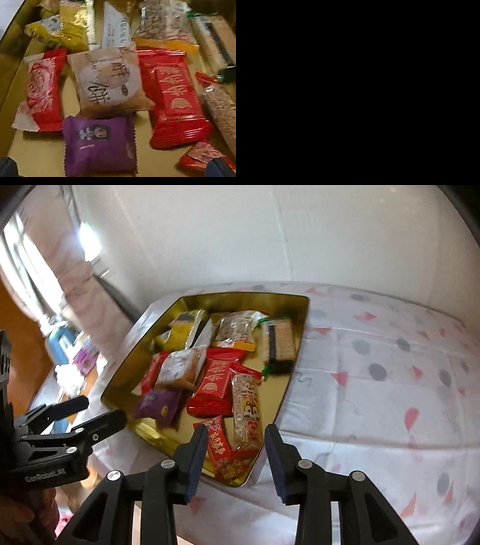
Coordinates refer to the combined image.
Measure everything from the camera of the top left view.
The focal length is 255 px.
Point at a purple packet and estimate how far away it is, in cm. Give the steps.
Position in the image: (99, 145)
Edges: (65, 147), (135, 144)
Size in the image = √((135 - 65)² + (147 - 144)²) = 70 px
Physical size ≈ 5.9 cm
Distance from the camera = focal length × physical size / size in the image = 255 × 5.9 / 70 = 21.5 cm
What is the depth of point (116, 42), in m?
0.292
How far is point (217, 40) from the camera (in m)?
0.295
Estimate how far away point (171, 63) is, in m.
0.275
